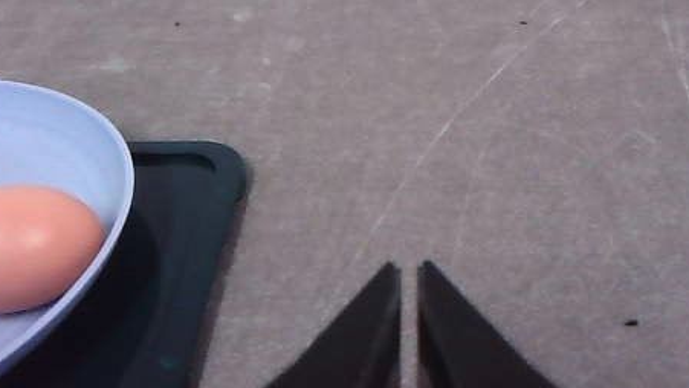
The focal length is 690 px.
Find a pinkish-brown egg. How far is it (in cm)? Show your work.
Position in the image: (3, 249)
Endpoints: (7, 187), (7, 312)
Apparent size = 312 − 187 = 125 px
True size ≈ 4.3 cm
Distance from the camera = focal length × true size / apparent size = 690 × 4.3 / 125 = 23.7 cm
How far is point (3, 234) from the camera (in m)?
0.23
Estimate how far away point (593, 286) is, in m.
0.27
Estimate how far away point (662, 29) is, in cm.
45.4
